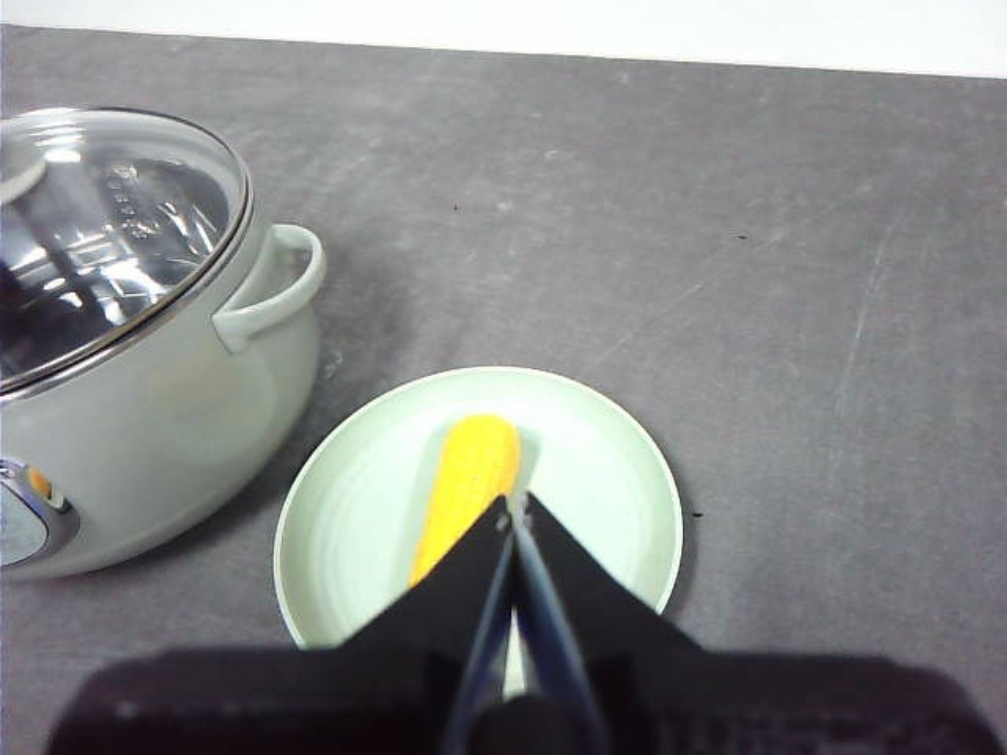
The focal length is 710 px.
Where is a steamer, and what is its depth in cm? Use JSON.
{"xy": [128, 379], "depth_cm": 29.3}
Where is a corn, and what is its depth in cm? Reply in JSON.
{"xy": [460, 489], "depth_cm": 34.3}
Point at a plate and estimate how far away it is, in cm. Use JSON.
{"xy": [364, 504], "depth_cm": 38.2}
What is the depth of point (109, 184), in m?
0.41
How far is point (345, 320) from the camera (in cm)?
49.0
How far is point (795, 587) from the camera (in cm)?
34.0
